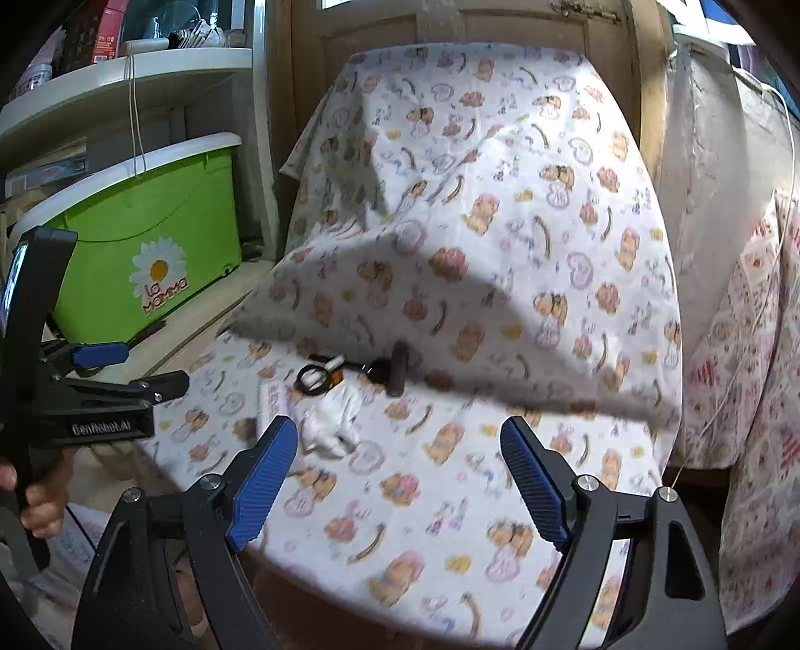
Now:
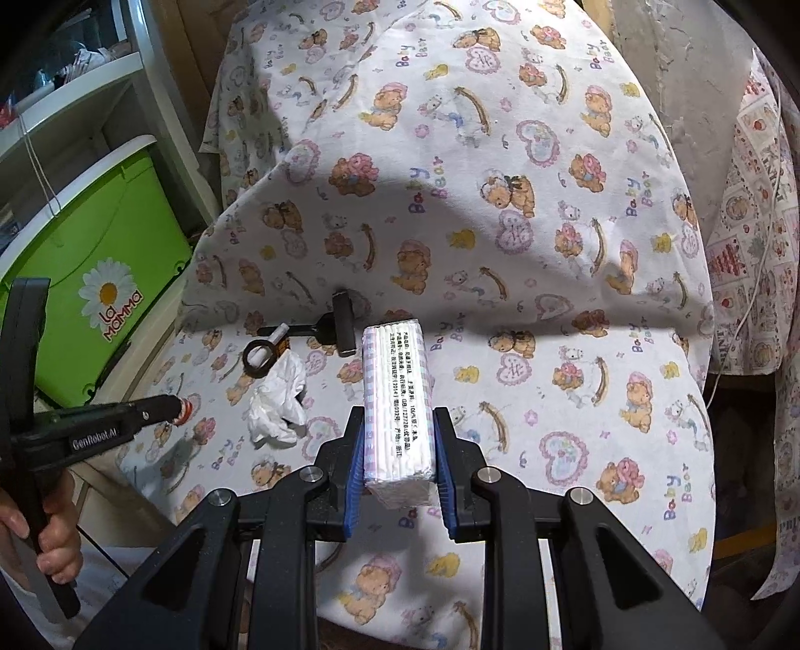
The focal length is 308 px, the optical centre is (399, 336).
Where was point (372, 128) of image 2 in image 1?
[469, 230]
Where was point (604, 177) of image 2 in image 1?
[618, 303]
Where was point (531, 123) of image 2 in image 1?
[578, 255]
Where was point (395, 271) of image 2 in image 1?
[453, 341]
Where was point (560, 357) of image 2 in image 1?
[557, 429]
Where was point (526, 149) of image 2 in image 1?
[570, 275]
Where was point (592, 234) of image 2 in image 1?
[600, 344]
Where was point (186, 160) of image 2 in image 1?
[264, 173]
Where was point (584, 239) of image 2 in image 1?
[593, 347]
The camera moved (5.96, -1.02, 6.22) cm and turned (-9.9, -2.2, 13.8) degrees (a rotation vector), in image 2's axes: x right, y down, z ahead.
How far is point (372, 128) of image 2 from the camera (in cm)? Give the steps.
In image 1: (469, 230)
Lens distortion: too large to triangulate
Estimated depth ≈ 16.9 cm
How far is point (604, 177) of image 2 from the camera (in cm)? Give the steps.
In image 1: (618, 303)
Lens distortion: too large to triangulate
Estimated depth ≈ 16.7 cm
